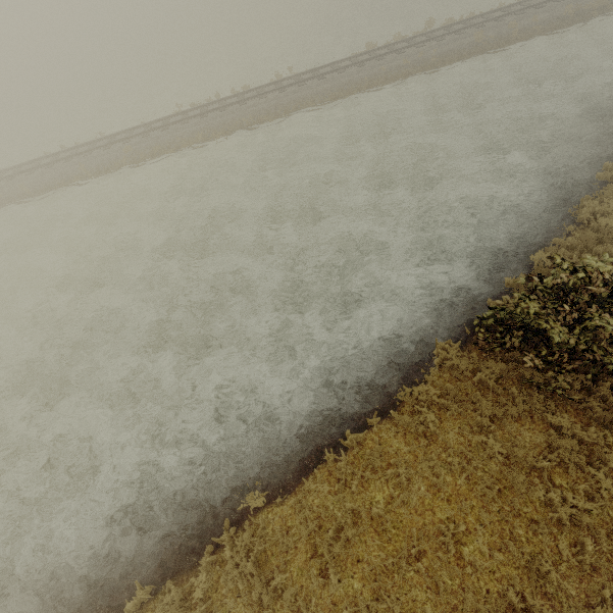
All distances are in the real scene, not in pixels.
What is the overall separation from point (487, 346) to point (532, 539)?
154 inches

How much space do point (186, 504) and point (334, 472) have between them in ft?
12.1

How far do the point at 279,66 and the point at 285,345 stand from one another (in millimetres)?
29714

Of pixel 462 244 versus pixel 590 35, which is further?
pixel 590 35

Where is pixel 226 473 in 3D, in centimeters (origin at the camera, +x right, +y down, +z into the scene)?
(-198, 418, 819)

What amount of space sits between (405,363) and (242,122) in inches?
784

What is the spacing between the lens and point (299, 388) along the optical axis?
30.4 feet

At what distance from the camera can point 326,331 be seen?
10328 millimetres

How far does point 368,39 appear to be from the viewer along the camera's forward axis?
94.1ft

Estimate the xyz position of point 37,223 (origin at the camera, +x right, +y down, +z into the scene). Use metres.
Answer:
(-16.87, -5.17, 20.39)

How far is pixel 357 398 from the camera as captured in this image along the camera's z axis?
865 centimetres

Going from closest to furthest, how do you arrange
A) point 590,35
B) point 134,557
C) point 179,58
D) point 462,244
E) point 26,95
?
point 134,557
point 462,244
point 590,35
point 179,58
point 26,95

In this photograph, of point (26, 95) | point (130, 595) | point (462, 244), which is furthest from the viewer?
point (26, 95)

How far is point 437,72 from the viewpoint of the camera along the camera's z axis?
21020 millimetres

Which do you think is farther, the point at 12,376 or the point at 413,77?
the point at 413,77

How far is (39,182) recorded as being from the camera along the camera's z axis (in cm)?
2182

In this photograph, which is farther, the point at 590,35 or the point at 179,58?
the point at 179,58

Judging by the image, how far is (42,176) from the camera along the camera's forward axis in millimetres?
22147

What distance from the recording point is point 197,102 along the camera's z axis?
2807cm

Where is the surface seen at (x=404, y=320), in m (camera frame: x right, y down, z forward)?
(2.97, 0.43, 9.89)
